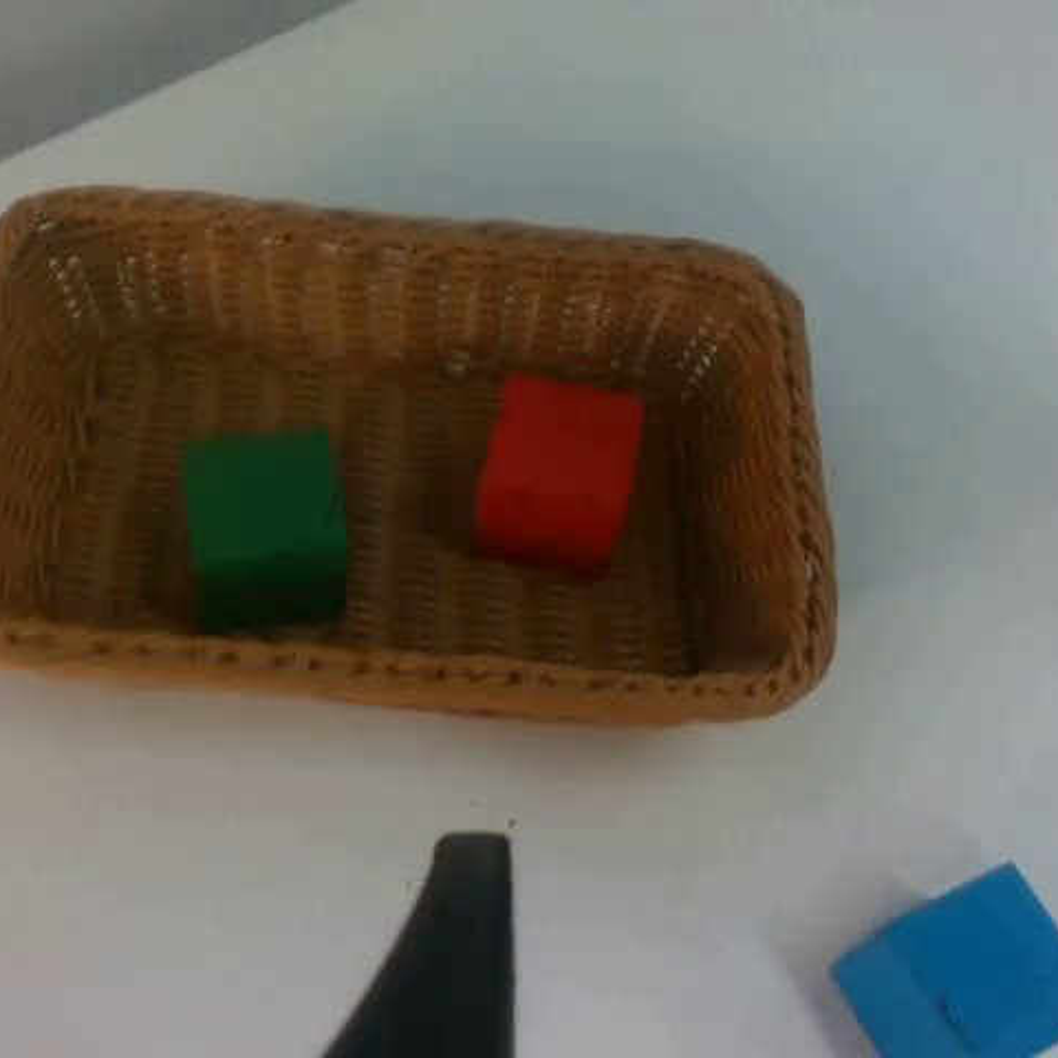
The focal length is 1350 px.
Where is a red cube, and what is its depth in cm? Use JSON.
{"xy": [563, 457], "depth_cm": 45.2}
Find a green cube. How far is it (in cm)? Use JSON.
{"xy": [263, 497], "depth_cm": 43.4}
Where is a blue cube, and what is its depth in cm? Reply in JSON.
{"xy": [973, 975], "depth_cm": 38.8}
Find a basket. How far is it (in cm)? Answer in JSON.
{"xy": [135, 325], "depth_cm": 51.8}
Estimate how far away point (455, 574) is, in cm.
48.6
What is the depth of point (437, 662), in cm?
40.5
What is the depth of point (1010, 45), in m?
0.69
